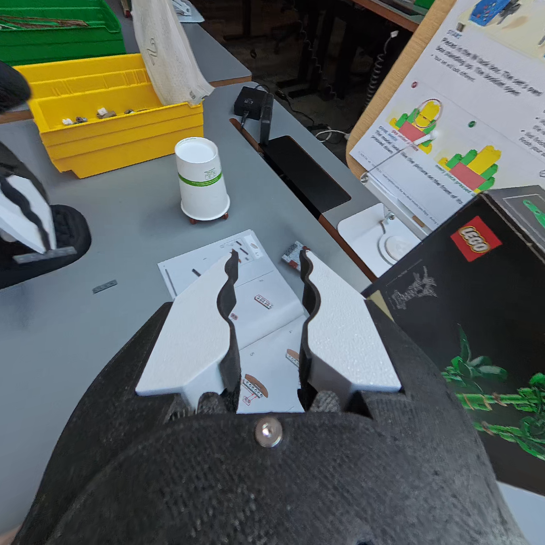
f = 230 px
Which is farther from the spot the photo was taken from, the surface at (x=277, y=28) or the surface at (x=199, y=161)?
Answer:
surface at (x=277, y=28)
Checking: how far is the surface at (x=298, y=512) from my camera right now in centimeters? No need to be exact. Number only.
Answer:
4
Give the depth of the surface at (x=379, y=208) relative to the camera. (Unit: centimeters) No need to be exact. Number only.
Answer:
51
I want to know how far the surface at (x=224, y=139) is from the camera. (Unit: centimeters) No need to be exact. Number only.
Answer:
56
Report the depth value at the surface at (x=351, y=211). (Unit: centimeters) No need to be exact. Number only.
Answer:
50
